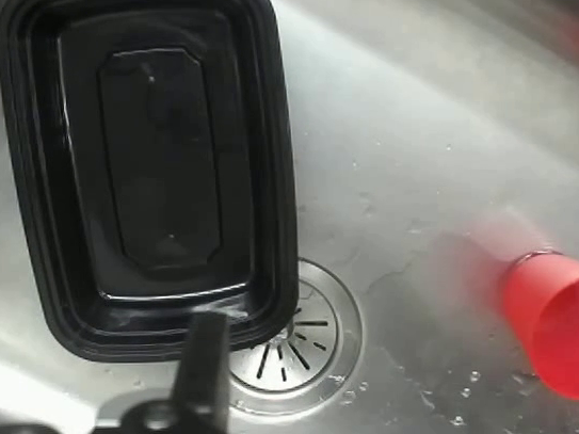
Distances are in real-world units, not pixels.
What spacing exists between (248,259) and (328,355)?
0.091m

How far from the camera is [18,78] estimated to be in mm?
421

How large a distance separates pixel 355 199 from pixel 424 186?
4.5cm

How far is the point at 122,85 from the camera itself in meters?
0.467

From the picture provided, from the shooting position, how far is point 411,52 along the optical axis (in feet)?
1.562

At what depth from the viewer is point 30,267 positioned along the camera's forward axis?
49.4cm

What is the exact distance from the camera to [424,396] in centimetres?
54.0

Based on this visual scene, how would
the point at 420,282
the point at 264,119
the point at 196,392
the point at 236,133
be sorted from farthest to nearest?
the point at 420,282 > the point at 236,133 > the point at 264,119 > the point at 196,392

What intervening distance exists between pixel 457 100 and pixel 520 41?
0.050 m

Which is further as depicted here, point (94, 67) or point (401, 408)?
point (401, 408)

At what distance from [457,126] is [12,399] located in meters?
0.331

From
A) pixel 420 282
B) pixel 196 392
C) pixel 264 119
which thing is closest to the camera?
pixel 196 392

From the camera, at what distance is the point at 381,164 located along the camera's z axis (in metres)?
0.496

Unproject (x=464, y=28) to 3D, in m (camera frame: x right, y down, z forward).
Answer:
(0.105, -0.113, 0.473)

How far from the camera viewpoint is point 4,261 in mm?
492

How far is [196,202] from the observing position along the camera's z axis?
491 mm

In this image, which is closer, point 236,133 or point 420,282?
point 236,133

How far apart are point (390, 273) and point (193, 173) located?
0.477 ft

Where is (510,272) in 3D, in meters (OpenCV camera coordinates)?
(0.147, 0.037, 0.517)

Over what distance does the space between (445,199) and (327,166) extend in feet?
0.260

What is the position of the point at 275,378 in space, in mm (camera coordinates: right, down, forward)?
(-9, 110, 532)

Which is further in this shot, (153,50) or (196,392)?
(153,50)

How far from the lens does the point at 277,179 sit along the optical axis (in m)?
0.453
